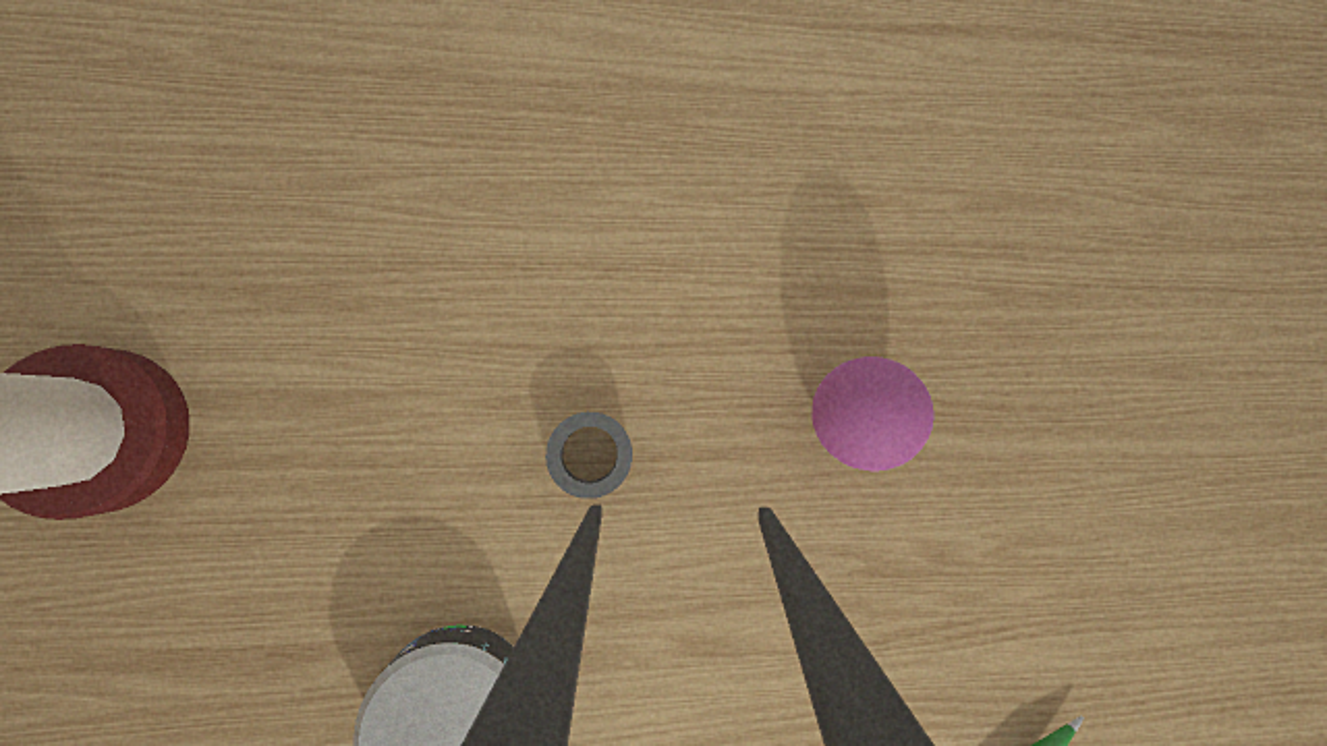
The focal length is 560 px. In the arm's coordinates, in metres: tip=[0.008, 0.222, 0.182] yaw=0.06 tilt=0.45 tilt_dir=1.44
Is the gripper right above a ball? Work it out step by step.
Ball: at (871, 413)
Spot straight below the gripper: (640, 469)
Offset right in the image ≈ 0.115 m
Offset up in the image ≈ 0.034 m
Image right, in the arm's axes = (cos(yaw), sin(yaw)) = (cos(0.06), sin(0.06)) = (0.998, 0.060)
Image up, in the arm's axes = (-sin(yaw), cos(yaw)) = (-0.060, 0.998)
Move = offset right × image right + offset up × image up = 0.115 × (0.998, 0.060) + 0.034 × (-0.060, 0.998) = (0.113, 0.041) m
New position = tip + move = (0.008, 0.222) + (0.113, 0.041) = (0.121, 0.263) m
Distance to move = √(0.113² + 0.041²) = 0.120 m
Lined up (within 0.02 m)? 0.120 ≥ 0.02, so no
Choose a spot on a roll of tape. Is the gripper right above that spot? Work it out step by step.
Roll of tape: at (571, 481)
Spot straight below the gripper: (640, 469)
Offset right in the image ≈ -0.040 m
Offset up in the image ≈ -0.006 m
Image right, in the arm's axes = (cos(yaw), sin(yaw)) = (cos(0.06), sin(0.06)) = (0.998, 0.060)
Image up, in the arm's axes = (-sin(yaw), cos(yaw)) = (-0.060, 0.998)
Move = offset right × image right + offset up × image up = -0.040 × (0.998, 0.060) + (-0.006) × (-0.060, 0.998) = (-0.040, -0.008) m
New position = tip + move = (0.008, 0.222) + (-0.040, -0.008) = (-0.032, 0.214) m
Distance to move = √((-0.040)² + (-0.008)²) = 0.041 m
Lined up (within 0.02 m)? 0.041 ≥ 0.02, so no
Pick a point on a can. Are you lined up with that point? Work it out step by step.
Can: at (432, 689)
Spot straight below the gripper: (640, 469)
Offset right in the image ≈ -0.106 m
Offset up in the image ≈ -0.106 m
Image right, in the arm's axes = (cos(yaw), sin(yaw)) = (cos(0.06), sin(0.06)) = (0.998, 0.060)
Image up, in the arm's axes = (-sin(yaw), cos(yaw)) = (-0.060, 0.998)
Move = offset right × image right + offset up × image up = -0.106 × (0.998, 0.060) + (-0.106) × (-0.060, 0.998) = (-0.099, -0.112) m
New position = tip + move = (0.008, 0.222) + (-0.099, -0.112) = (-0.091, 0.110) m
Distance to move = √((-0.099)² + (-0.112)²) = 0.149 m
Lined up (within 0.02 m)? 0.149 ≥ 0.02, so no
